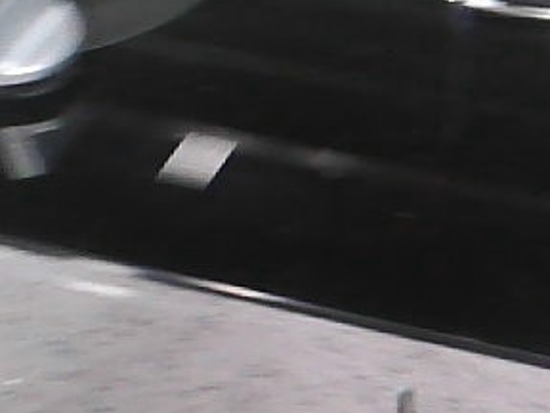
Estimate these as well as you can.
I want to know how far the spot at (396,322) is from the camera. (Unit: inches) Number only.
10.8
How far off is the spot at (295,308) from the spot at (396,322) (inches)? Number only.
1.2
Report the point-to-point distance between the spot at (188,278) and the spot at (482,280). (Unit: inches) Number only.
3.5
how far is it the spot at (486,213) to the spot at (335,347)
(Unit: inches) Number only.
2.7
Give me the depth of the spot at (359,308). (Unit: inches) Number only.
11.0
what is distance of the spot at (295,308) to the camera
(Unit: inches) Number only.
11.2
